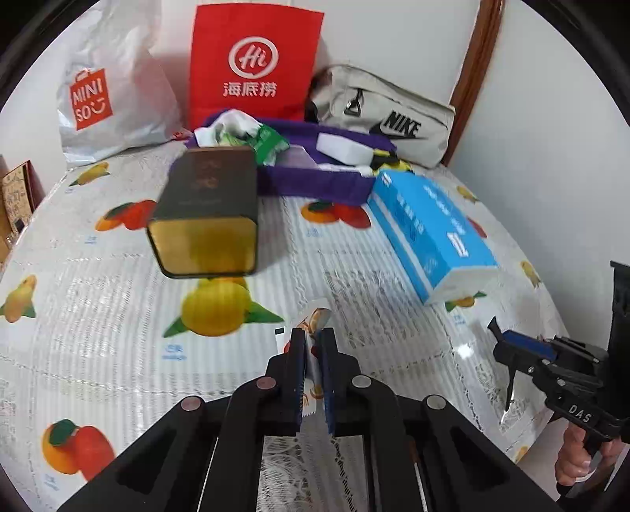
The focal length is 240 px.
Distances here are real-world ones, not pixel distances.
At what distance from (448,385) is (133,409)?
9.21 inches

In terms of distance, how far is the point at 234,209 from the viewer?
149mm

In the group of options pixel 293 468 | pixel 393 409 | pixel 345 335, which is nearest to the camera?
pixel 393 409

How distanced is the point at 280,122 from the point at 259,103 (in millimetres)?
61

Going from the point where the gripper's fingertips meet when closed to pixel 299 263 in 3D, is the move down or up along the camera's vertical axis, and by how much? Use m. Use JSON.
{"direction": "up", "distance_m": 0.043}

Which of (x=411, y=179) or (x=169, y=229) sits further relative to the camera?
(x=411, y=179)

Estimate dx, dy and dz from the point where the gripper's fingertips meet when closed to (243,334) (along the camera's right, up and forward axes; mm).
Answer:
(-47, -8, 31)

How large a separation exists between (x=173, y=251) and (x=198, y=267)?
0.084ft

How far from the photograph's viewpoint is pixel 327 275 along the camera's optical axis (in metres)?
0.211

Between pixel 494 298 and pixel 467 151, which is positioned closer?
pixel 494 298

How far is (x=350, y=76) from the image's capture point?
357 mm

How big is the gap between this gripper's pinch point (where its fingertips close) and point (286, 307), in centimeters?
5.7

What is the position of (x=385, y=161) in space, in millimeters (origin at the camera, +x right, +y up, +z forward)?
(109, 164, 316)

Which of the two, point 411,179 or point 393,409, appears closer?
point 393,409

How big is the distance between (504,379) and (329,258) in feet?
0.735

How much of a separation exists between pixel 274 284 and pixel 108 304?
14.6cm

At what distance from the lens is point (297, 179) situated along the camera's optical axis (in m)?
0.261

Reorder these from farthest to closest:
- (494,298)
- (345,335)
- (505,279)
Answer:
(505,279) > (494,298) > (345,335)

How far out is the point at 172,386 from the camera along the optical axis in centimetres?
12.4

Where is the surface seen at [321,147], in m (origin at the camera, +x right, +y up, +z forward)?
(0.016, 0.199, 0.346)

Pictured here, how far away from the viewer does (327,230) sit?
25.3cm

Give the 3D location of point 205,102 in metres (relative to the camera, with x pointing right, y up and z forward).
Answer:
(-0.194, 0.313, 0.332)

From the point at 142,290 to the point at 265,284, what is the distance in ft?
0.346

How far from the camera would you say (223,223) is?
0.148 meters

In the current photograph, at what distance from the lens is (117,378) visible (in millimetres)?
114

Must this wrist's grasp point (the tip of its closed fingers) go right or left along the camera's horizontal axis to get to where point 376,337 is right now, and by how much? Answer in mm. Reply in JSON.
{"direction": "right", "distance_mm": 51}

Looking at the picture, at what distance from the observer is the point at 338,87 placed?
37.4cm
